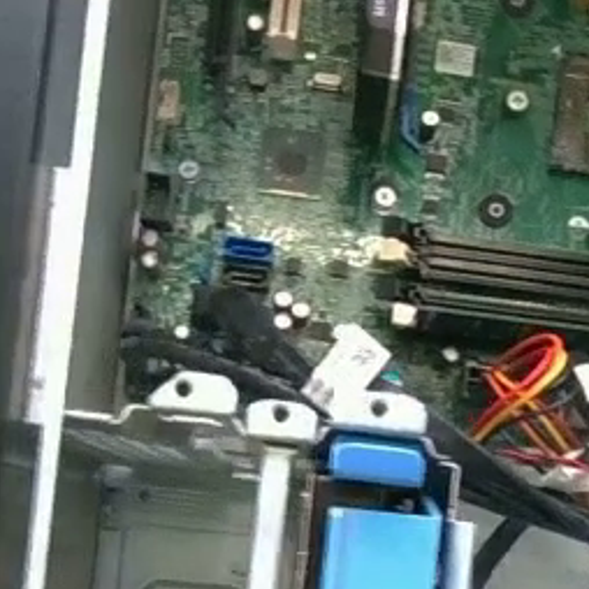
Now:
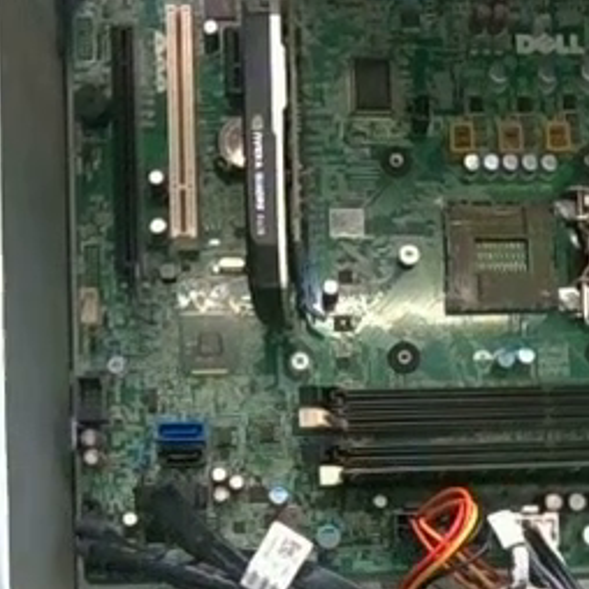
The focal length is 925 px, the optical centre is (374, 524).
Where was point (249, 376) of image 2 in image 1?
[328, 205]
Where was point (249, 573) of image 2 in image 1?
[313, 381]
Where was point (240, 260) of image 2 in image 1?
[336, 78]
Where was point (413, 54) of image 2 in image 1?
out of view
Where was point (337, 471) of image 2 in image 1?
[412, 311]
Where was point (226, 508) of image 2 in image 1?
[284, 341]
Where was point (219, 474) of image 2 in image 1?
[283, 299]
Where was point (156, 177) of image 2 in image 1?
out of view
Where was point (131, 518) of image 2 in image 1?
[182, 331]
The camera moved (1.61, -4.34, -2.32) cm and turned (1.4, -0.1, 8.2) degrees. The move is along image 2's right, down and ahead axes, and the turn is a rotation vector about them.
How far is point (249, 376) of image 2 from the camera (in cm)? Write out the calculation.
In image 1: (328, 205)
Lens distortion: small
Corrected for the turn = (328, 205) rotated by (-1.4, 0.1, -8.2) degrees = (287, 240)
Shift in y = 240 − 376 = -136 px
Pixels from centre = 240 − 524 = -284 px
Depth = (focal length × move down − pixels from centre × move ahead) / shift = (925 × (-4.34) − (-284) × (-2.32)) / (-136) = (-4014.5 − 658.88) / (-136) = -4673.38 / (-136) = 34.4 cm
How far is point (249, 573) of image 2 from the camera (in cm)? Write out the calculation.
In image 1: (313, 381)
Lens distortion: small
Corrected for the turn = (313, 381) rotated by (-1.4, 0.1, -8.2) degrees = (297, 414)
Shift in y = 414 − 573 = -159 px
Pixels from centre = 414 − 524 = -110 px
Depth = (focal length × move down − pixels from centre × move ahead) / shift = (925 × (-4.34) − (-110) × (-2.32)) / (-159) = (-4014.5 − 255.2) / (-159) = -4269.7 / (-159) = 26.9 cm
